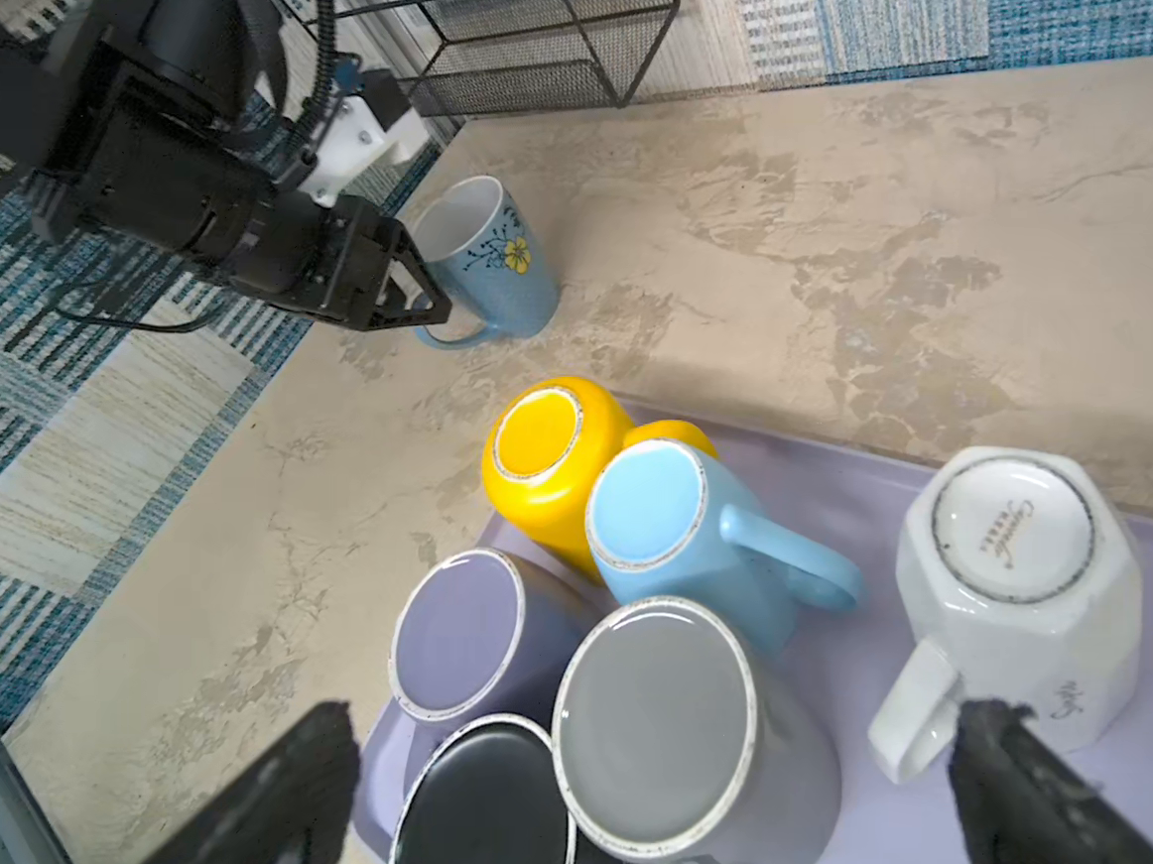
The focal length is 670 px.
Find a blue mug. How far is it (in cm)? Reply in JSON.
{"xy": [683, 534], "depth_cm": 26.6}
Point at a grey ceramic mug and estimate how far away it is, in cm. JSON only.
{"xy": [697, 761], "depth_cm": 21.1}
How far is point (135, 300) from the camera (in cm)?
63.6
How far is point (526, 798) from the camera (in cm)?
24.3
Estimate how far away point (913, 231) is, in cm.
44.4
